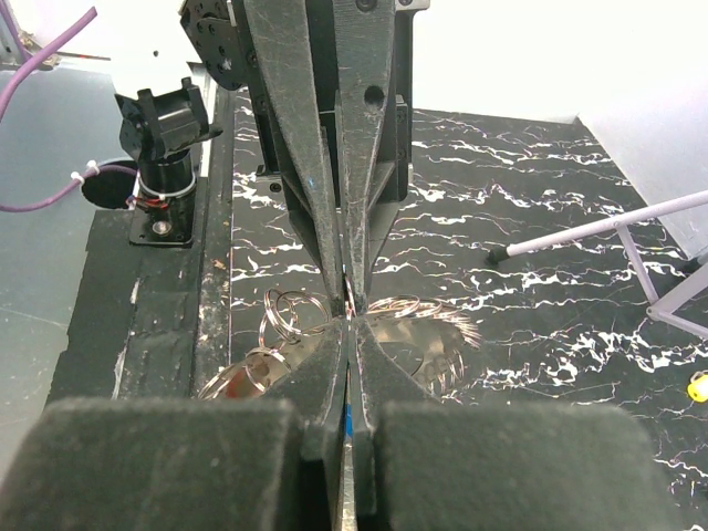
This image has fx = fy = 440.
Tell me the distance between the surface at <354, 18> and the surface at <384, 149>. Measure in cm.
About 4.9 cm
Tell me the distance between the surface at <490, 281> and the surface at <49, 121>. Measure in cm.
About 64.1 cm
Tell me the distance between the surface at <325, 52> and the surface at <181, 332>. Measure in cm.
About 35.9 cm
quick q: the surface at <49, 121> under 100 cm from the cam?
Yes
